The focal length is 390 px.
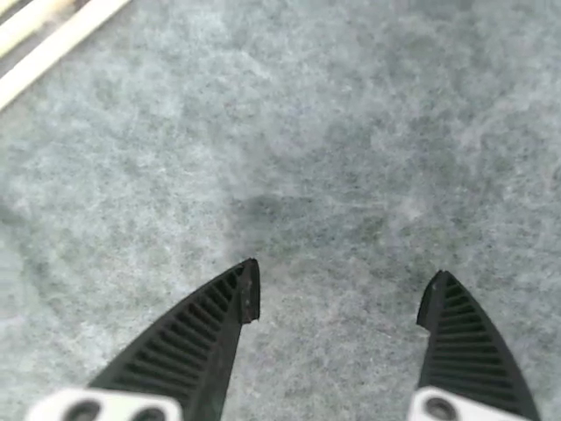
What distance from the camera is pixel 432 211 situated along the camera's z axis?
0.122 meters

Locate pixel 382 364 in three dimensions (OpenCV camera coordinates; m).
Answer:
(0.031, 0.051, 0.131)

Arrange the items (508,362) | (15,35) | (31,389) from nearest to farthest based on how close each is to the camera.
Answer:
(508,362), (15,35), (31,389)

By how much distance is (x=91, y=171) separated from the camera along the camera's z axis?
0.123 m

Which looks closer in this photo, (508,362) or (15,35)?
(508,362)

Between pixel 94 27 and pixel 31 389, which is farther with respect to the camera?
pixel 31 389

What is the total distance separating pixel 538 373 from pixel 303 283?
0.273 feet

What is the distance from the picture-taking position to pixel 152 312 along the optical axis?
0.427 ft

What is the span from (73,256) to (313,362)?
0.085 m

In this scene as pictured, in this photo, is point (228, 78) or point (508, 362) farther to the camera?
point (228, 78)

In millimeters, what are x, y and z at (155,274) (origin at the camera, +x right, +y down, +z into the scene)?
(-43, 21, 128)

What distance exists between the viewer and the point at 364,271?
126 mm

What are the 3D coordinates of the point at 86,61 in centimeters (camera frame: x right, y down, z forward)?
(-6.0, -4.4, 11.7)

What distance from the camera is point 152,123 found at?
12.0 cm

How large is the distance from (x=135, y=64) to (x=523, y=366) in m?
0.155

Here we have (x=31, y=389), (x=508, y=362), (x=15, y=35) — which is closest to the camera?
(x=508, y=362)

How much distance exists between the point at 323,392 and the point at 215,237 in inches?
2.51

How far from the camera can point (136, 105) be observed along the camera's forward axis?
119 millimetres

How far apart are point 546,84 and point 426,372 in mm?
90

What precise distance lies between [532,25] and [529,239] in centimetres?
6.3

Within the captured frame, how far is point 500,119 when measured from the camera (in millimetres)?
117

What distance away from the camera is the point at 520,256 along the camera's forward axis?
4.89 inches

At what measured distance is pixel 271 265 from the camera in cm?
12.6
